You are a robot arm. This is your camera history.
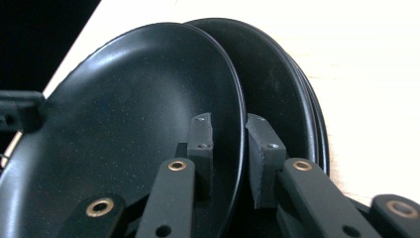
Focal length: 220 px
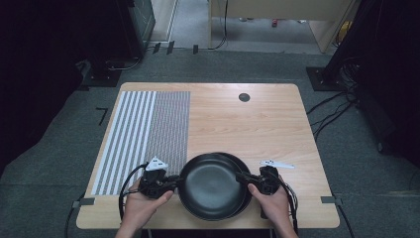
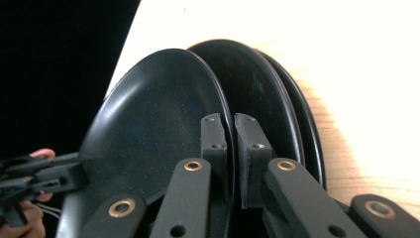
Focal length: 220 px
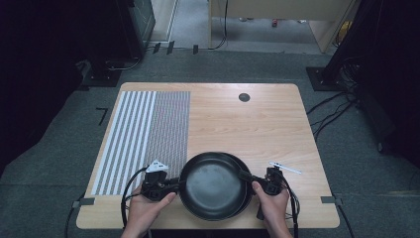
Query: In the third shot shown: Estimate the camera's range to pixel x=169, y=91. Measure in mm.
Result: It's about 181 millimetres away.
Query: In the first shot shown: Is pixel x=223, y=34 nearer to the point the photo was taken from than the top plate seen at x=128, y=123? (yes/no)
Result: Yes
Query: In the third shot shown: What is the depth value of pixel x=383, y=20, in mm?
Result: I'd say 108 millimetres.
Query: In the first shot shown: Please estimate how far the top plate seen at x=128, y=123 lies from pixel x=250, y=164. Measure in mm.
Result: Looks like 121 millimetres.
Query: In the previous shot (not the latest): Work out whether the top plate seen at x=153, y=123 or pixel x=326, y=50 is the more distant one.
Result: The top plate seen at x=153, y=123, by depth.
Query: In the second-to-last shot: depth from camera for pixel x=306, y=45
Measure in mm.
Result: Roughly 138 millimetres from the viewpoint.
